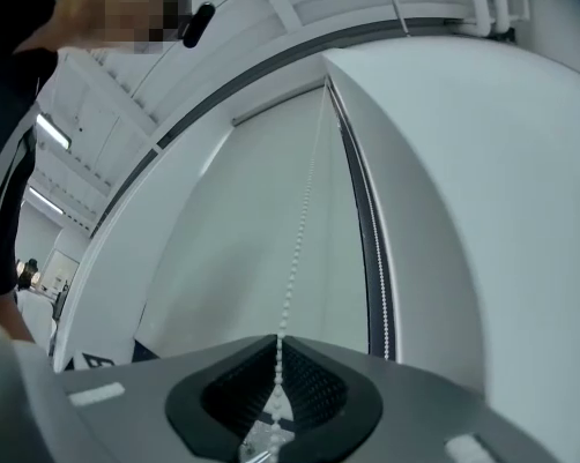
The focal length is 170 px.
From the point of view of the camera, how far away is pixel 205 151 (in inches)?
35.73

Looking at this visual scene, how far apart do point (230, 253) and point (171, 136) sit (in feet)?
5.944

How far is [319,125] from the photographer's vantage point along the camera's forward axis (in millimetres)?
658

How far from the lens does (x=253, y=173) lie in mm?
647

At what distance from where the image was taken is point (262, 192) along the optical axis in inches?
21.94

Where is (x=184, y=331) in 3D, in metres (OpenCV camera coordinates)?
(-0.285, 0.265, 0.375)

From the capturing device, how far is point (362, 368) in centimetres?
5.7

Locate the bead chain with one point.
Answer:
[296,248]

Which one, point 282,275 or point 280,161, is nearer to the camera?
point 282,275

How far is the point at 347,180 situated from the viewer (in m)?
0.425

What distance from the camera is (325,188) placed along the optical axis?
0.446 metres

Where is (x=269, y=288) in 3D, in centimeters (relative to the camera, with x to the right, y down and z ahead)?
(-4.3, 12.0, 35.5)

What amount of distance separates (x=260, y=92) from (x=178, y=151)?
28.43 inches

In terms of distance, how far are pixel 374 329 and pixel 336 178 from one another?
1.187 feet

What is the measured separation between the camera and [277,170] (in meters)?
0.589

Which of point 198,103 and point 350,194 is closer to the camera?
point 350,194

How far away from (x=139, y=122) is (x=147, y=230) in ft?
5.281

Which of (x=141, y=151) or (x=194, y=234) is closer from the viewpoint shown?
(x=194, y=234)
